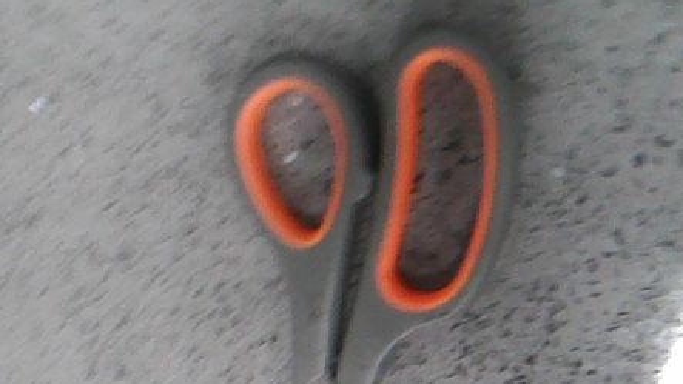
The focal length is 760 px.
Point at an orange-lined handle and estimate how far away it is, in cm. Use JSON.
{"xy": [281, 218], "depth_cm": 21.0}
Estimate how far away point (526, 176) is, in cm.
19.0
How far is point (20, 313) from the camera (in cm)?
26.5
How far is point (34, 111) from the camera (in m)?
0.240
